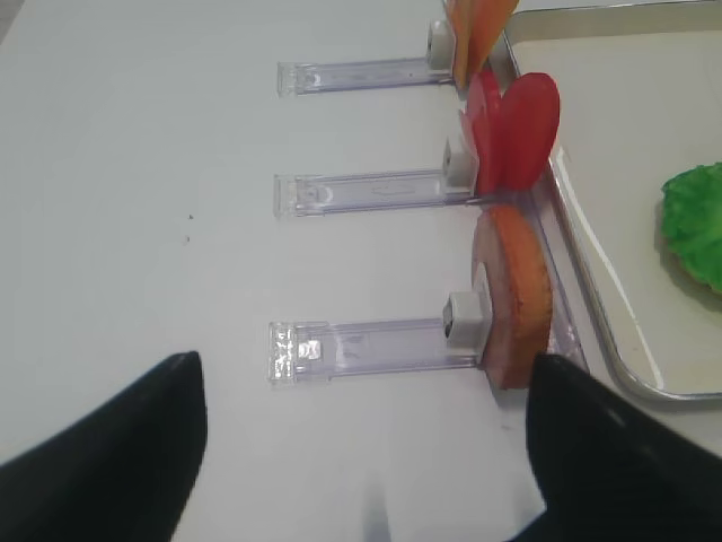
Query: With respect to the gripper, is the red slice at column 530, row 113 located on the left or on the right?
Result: Right
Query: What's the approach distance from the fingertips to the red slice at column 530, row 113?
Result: 0.246 metres
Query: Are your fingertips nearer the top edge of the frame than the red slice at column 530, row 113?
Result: No
